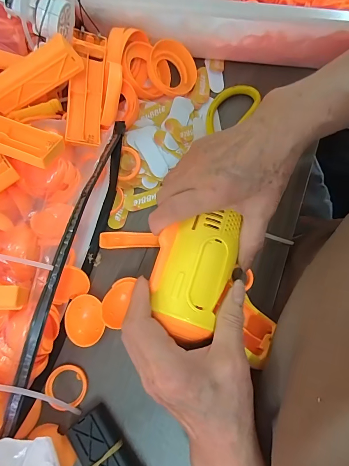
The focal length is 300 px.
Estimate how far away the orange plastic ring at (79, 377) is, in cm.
25.9
